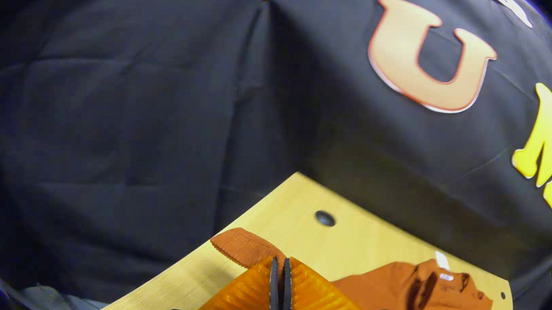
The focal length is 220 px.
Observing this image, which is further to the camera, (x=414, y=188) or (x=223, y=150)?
(x=223, y=150)

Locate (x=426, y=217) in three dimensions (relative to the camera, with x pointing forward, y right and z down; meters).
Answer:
(0.417, 0.369, 0.167)

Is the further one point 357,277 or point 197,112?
point 197,112

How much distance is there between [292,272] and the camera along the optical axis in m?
0.109

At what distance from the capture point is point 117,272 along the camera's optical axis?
1.749 feet

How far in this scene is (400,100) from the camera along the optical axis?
0.375 metres

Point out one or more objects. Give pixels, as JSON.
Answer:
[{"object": "cuff", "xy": [244, 245]}]

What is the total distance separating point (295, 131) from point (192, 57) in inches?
12.43

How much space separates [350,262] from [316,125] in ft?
1.096

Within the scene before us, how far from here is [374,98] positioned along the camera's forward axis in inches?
15.64

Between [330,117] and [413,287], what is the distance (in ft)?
1.426

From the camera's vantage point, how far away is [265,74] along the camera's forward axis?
19.12 inches

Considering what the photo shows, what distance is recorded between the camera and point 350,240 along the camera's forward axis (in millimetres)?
396

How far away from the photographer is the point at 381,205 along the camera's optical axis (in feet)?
1.558

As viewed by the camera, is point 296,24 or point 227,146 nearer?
point 296,24

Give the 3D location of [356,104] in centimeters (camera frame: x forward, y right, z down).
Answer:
(41.6, 16.4, -12.0)

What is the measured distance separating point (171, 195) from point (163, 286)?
387mm

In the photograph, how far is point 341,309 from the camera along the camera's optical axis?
0.068 metres
